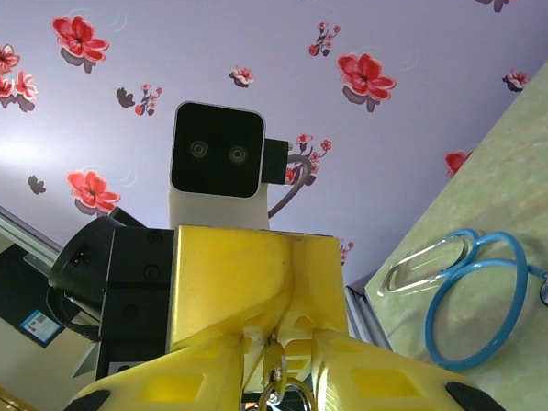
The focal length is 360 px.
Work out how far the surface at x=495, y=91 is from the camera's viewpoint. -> 66.4 centimeters
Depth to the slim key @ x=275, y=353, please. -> 9.2 centimeters
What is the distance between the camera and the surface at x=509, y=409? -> 28.4 centimeters
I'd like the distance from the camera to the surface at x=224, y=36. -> 67.4 centimeters
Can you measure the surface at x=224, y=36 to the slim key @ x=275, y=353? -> 69.0 centimeters
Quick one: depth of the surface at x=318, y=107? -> 68.7 centimeters
